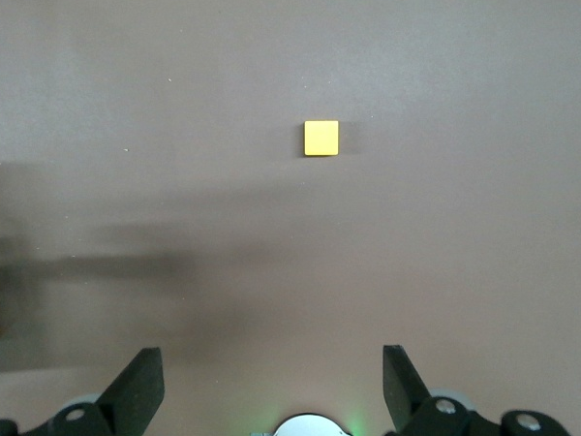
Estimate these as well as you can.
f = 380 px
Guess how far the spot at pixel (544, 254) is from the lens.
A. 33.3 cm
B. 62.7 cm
B.
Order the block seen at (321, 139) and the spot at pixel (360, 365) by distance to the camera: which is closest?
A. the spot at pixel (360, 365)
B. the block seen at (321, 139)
B.
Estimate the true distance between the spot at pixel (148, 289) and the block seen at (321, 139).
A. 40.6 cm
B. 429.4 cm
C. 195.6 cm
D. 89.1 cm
A.
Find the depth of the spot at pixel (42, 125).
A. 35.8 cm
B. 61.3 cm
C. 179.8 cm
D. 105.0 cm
B.
